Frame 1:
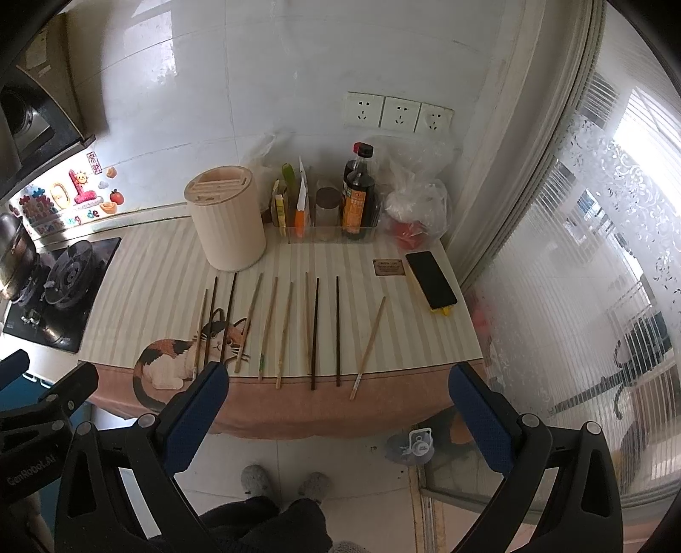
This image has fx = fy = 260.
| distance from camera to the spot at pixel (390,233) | 24.4 inches |
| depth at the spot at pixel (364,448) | 40.3 inches |
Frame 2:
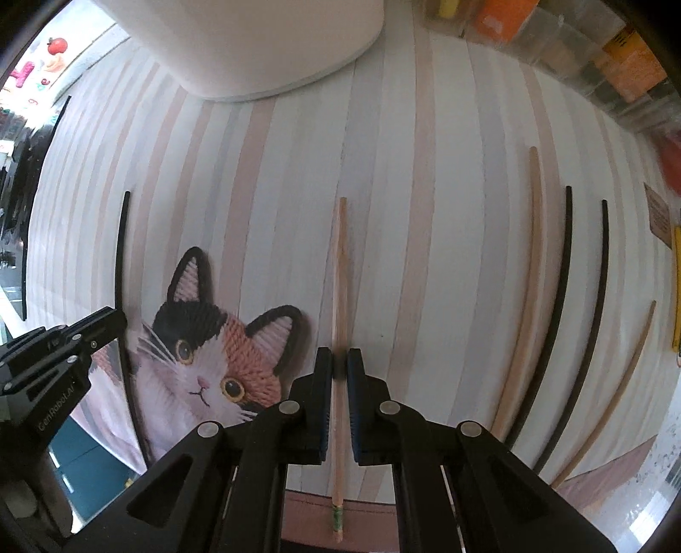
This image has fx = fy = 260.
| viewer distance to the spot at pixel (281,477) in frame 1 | 35.6 inches |
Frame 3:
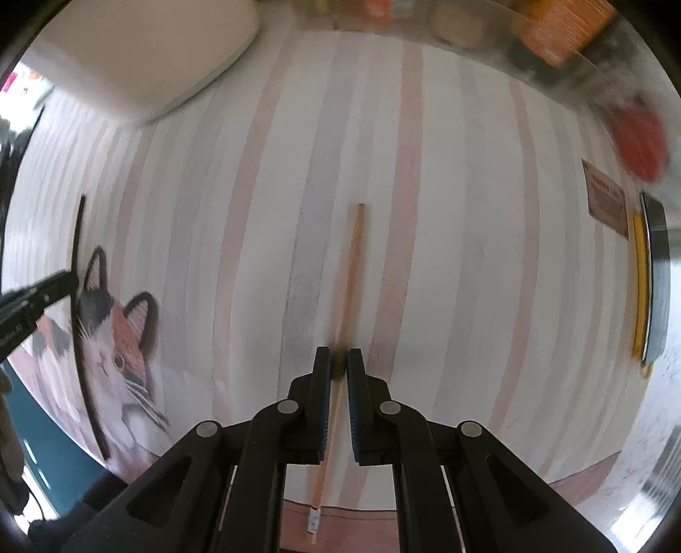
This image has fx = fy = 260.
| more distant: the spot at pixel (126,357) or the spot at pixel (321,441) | the spot at pixel (126,357) |
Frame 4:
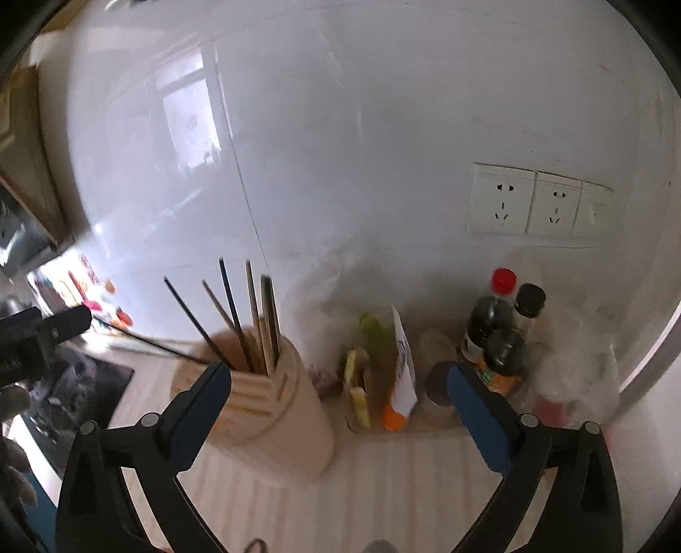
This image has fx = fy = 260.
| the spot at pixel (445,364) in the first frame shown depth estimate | 19.5 inches |
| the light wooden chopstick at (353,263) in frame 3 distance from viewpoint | 4.8 inches |
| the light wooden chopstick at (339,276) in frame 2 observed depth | 5.1 inches |
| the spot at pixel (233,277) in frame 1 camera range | 22.2 inches |
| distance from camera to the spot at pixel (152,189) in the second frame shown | 5.6 inches |
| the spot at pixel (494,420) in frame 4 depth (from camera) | 2.7 inches |
